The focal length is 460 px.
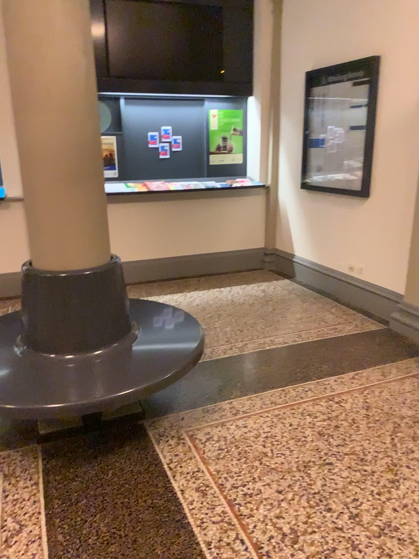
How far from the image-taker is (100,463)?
219 cm

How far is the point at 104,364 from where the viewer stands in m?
2.24

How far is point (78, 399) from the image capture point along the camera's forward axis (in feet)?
6.42

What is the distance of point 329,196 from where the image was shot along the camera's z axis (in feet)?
14.6

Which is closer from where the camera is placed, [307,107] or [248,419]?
[248,419]

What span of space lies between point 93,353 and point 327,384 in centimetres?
146

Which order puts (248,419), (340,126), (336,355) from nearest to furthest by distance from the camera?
(248,419) < (336,355) < (340,126)

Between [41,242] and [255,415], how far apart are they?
146 cm

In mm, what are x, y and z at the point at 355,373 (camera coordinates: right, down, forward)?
(957, 651, 3020)

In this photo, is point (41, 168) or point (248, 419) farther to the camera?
point (248, 419)

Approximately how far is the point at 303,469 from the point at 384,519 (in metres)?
0.40

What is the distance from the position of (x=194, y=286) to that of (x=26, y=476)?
3033 mm

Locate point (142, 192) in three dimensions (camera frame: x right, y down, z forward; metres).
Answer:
(-0.70, -0.85, 4.86)

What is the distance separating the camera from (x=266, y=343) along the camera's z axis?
3.50 metres

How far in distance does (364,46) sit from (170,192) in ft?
7.45

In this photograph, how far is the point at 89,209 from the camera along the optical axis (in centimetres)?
231

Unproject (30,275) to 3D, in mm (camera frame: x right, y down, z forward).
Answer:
(-875, 9, 2279)

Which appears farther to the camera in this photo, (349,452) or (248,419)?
(248,419)

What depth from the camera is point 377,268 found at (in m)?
4.01

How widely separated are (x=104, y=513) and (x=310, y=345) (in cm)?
201

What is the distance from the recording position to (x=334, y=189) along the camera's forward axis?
4.37m

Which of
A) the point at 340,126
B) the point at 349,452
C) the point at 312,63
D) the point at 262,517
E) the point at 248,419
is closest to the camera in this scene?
the point at 262,517

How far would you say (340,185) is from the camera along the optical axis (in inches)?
168
